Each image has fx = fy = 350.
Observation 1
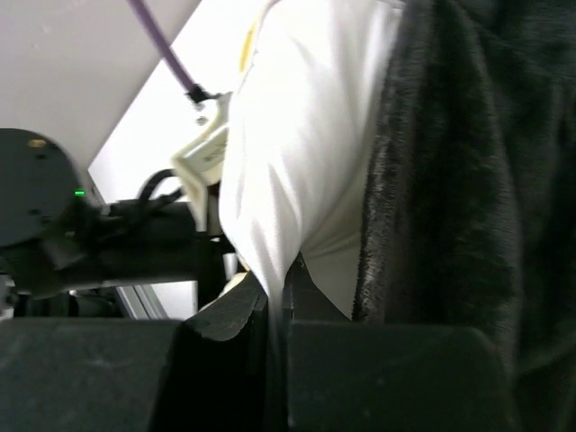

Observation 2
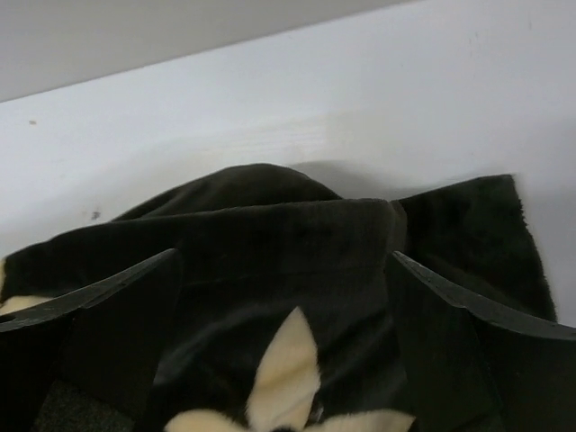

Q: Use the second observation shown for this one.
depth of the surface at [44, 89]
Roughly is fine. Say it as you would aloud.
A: Thirty-nine centimetres
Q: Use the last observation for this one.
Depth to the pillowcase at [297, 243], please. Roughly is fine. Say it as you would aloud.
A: Twenty centimetres
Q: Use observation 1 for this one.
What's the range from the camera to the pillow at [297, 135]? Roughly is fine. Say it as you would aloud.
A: Thirteen centimetres
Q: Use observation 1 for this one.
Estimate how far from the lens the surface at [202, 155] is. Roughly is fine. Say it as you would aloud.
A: Nineteen centimetres
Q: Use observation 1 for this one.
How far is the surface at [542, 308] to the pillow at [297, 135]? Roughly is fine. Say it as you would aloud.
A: Nineteen centimetres
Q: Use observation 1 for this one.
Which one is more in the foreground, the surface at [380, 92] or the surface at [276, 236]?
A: The surface at [276, 236]
